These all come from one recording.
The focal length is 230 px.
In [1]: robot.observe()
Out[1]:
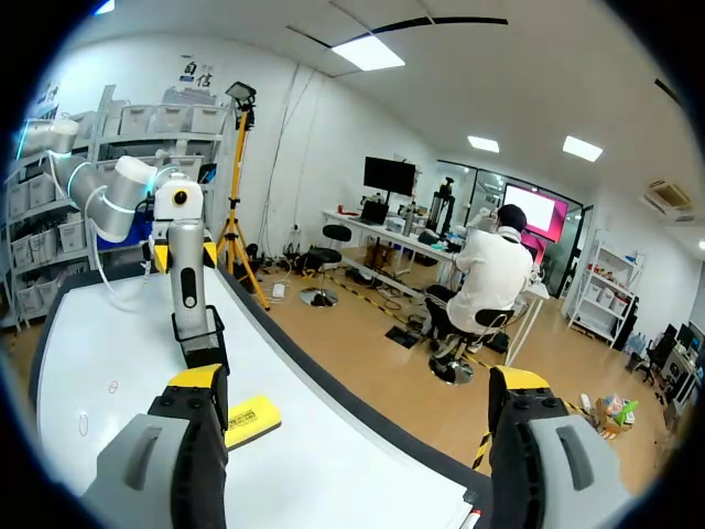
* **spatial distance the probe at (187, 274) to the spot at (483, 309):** 135.9 cm
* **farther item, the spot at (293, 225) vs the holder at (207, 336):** The spot at (293, 225)
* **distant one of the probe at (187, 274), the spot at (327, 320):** The spot at (327, 320)
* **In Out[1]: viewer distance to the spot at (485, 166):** 461.8 cm
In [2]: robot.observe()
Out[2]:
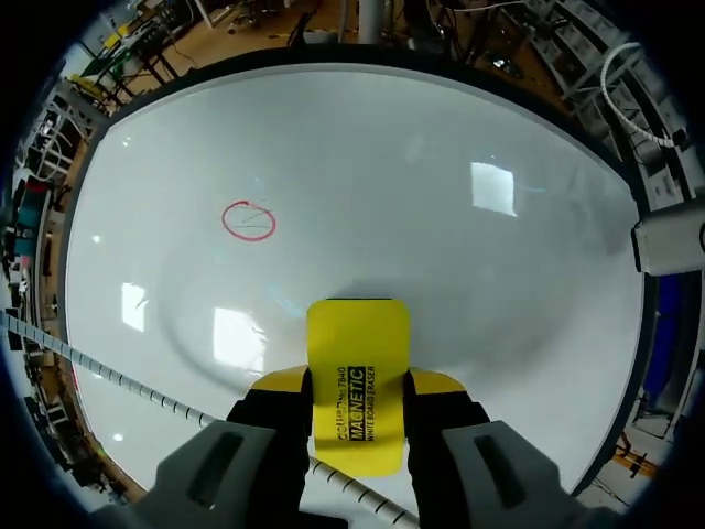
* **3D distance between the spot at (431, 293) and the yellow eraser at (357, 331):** 5.7 cm
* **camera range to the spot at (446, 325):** 13.0 cm
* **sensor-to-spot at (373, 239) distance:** 13.4 cm
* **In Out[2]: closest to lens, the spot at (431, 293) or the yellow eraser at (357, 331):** The yellow eraser at (357, 331)
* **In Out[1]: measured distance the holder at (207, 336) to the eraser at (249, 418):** 12.5 cm
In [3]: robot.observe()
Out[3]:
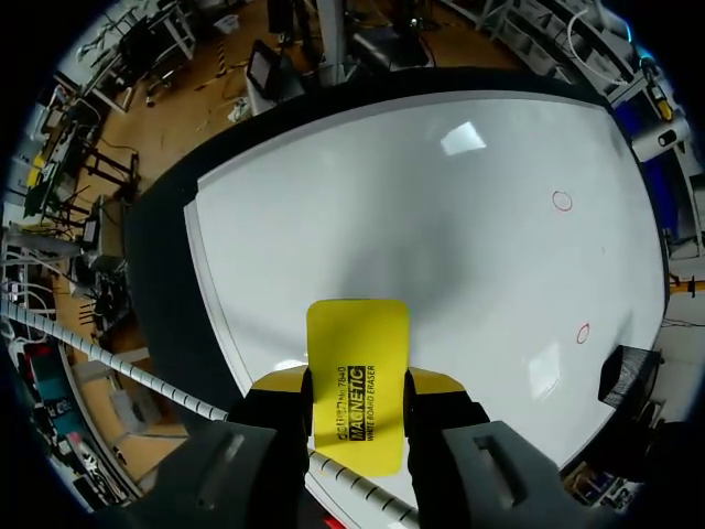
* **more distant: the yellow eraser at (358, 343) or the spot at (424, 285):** The spot at (424, 285)
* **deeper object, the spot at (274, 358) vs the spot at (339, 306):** The spot at (274, 358)
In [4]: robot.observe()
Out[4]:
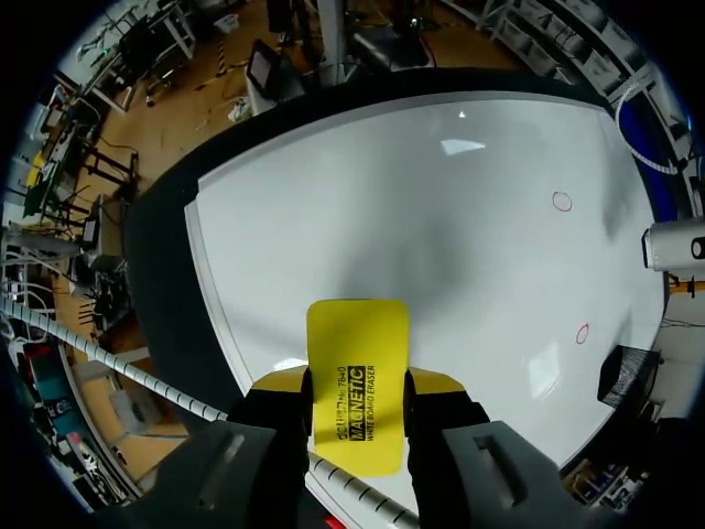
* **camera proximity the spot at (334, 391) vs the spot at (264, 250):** The spot at (334, 391)
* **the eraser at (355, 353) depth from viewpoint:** 9.4 cm
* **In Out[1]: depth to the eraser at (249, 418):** 23.2 cm
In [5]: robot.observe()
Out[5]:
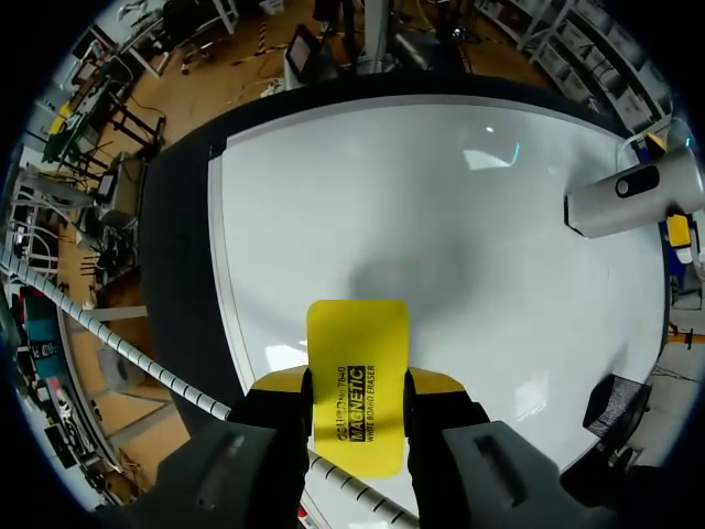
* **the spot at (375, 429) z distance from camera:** 9.1 cm
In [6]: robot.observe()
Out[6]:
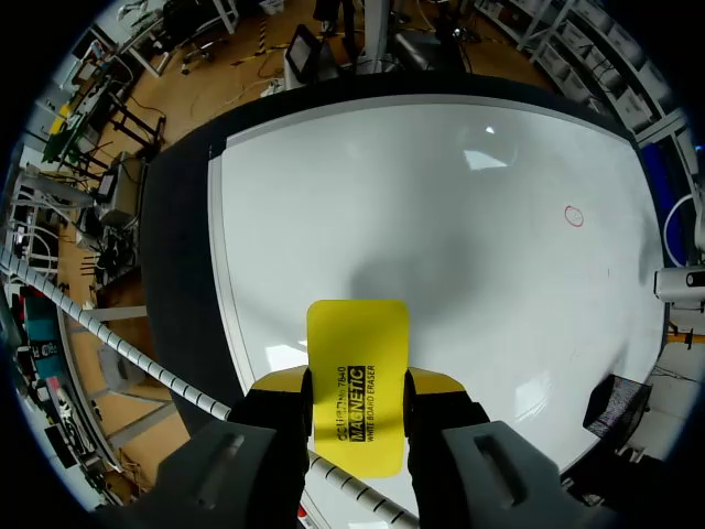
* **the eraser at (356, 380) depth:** 9.2 cm
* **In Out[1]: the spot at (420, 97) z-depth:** 262.3 cm
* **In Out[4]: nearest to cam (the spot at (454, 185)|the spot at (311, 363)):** The spot at (311, 363)
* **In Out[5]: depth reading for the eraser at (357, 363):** 9.2 cm
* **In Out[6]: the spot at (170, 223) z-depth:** 19.2 cm
